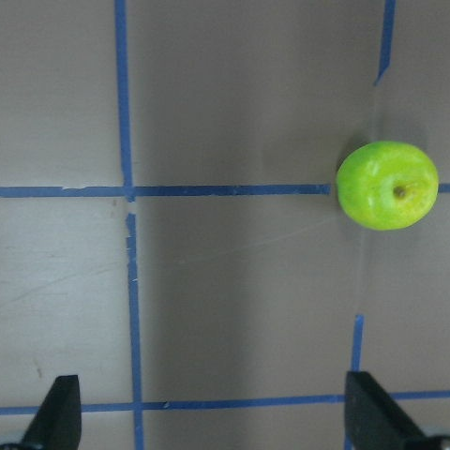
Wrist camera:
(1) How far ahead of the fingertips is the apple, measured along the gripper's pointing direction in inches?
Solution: 8.6
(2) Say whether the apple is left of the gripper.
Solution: No
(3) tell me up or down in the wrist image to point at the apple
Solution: up
